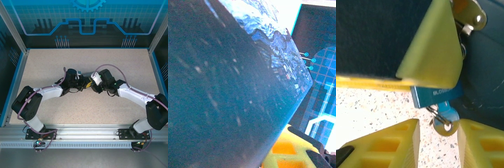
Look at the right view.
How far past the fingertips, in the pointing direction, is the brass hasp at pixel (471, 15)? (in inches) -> 0.5 in
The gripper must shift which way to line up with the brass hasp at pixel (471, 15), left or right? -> right
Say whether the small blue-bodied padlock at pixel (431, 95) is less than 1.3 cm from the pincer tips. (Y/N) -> N
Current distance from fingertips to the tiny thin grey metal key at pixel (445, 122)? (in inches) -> 0.4 in
